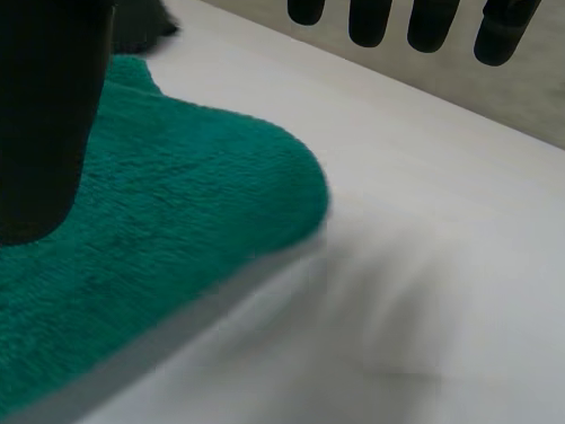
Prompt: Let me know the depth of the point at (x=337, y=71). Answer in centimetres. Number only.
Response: 63.9

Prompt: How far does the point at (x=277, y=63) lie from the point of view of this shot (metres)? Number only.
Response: 0.600

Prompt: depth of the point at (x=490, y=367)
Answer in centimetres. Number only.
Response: 22.1

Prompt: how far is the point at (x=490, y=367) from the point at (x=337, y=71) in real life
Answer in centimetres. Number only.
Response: 50.4

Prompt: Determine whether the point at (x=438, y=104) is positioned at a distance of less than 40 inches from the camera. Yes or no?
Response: Yes.

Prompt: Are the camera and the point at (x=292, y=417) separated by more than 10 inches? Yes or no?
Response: No.

